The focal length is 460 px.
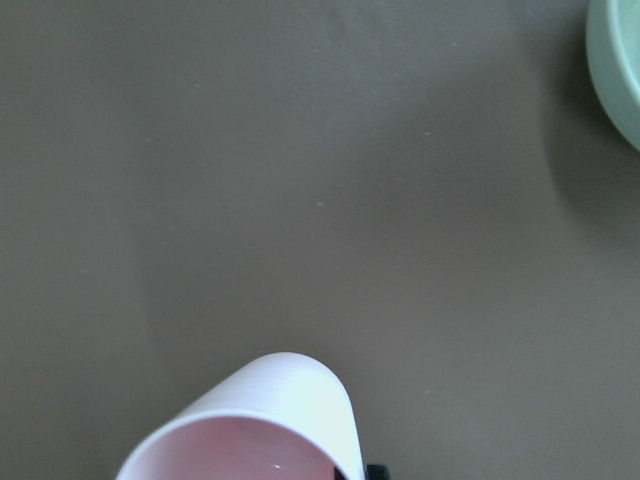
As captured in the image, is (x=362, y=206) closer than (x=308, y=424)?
No

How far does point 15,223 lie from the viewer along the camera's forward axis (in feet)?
0.743

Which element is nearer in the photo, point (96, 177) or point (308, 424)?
point (308, 424)

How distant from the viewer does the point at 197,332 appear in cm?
22.1

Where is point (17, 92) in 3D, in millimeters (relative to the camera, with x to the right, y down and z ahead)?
(-149, -72, 226)

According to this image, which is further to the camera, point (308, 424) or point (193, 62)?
point (193, 62)

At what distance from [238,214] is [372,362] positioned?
9.4 centimetres

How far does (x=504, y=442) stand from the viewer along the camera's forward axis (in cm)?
21.2

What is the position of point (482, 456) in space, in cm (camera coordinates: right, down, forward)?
(7.4, 10.0, 21.2)

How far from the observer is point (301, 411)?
15.1 centimetres

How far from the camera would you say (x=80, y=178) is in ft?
0.736

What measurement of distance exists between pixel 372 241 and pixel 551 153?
90 millimetres

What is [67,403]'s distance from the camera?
22.5 cm

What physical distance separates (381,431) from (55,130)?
21.3 centimetres

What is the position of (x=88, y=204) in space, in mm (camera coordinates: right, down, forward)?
(-113, -17, 224)

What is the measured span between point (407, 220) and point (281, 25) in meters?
0.109

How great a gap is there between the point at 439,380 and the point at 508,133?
0.386 ft

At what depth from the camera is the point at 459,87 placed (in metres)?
0.213

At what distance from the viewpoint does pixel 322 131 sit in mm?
217

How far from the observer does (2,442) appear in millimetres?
228

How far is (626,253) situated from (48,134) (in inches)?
10.92
